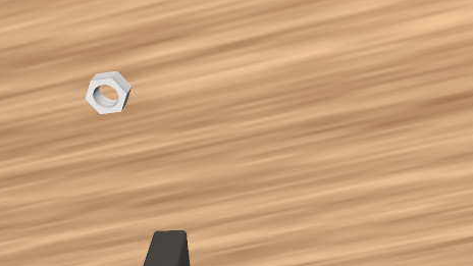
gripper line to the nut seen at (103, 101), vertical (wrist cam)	up by 15 millimetres
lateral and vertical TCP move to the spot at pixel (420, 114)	right by 26 millimetres; up by 10 millimetres
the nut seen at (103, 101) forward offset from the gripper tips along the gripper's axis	42 millimetres
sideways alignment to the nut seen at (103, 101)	left by 59 millimetres
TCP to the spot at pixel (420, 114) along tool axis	41 millimetres
